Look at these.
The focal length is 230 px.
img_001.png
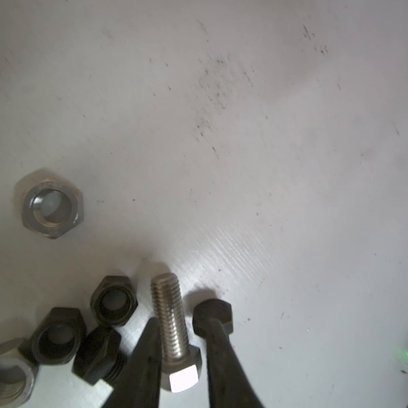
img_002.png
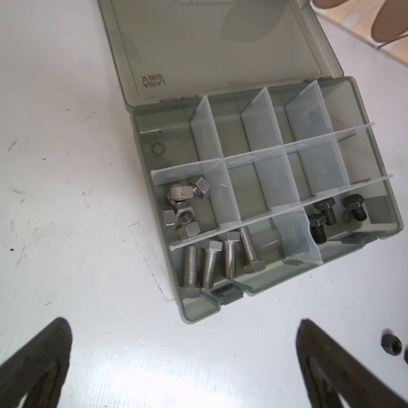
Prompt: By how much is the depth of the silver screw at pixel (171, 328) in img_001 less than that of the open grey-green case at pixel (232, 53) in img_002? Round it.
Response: 19 cm

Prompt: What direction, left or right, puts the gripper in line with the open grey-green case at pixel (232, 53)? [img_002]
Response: Right

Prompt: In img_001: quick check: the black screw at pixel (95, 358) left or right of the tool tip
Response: Left

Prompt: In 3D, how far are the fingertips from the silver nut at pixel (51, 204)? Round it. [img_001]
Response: 8 cm

